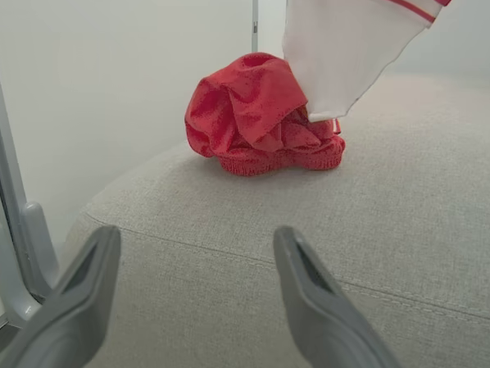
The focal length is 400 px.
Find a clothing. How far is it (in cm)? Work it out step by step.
Location: (247, 126)
Edge pixels: (258, 54), (268, 171)
Size in the image = sqrt((268 - 258)^2 + (171 - 54)^2) = 117 px
True size ≈ 11.5 cm
Distance = focal length * true size / size in the image = 400 * 11.5 / 117 = 39.3 cm
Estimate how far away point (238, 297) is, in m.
0.334
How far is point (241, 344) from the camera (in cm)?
33.8
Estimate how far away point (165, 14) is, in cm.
95.3
